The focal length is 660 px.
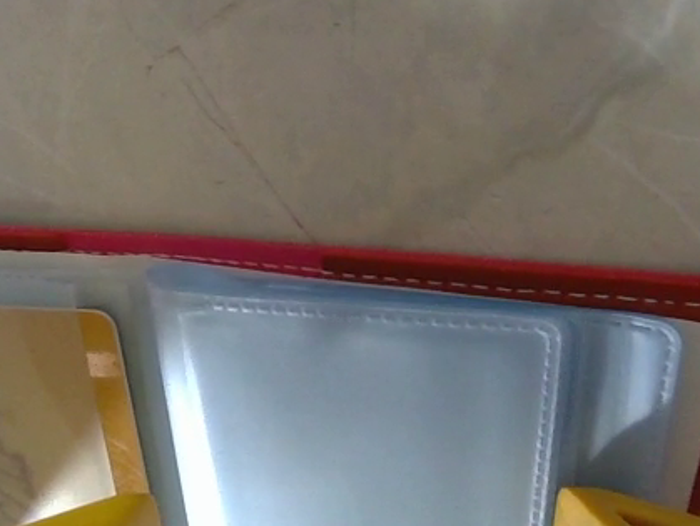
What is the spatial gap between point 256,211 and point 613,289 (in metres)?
0.051

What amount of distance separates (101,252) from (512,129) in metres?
0.065

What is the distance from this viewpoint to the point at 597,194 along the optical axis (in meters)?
0.084

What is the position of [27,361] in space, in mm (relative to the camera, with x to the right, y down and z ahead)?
(-53, 16, 107)

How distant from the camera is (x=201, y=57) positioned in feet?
0.300

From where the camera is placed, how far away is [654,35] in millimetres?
76

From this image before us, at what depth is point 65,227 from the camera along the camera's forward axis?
0.108m

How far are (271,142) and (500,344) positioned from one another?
0.138 ft

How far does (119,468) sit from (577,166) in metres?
0.089

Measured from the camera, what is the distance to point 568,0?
77 mm

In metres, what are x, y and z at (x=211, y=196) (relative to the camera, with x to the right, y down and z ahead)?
(-0.021, -0.010, 0.099)

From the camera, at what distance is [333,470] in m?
0.097

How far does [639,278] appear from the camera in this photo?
0.276ft

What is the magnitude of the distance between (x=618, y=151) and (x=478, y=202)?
18 mm

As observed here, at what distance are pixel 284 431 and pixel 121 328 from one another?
3.1cm

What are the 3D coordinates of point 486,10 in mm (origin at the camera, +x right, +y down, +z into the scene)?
(16, -30, 80)

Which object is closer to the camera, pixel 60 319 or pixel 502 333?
pixel 502 333

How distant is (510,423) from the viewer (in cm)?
8.7

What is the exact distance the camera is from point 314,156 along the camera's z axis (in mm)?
92
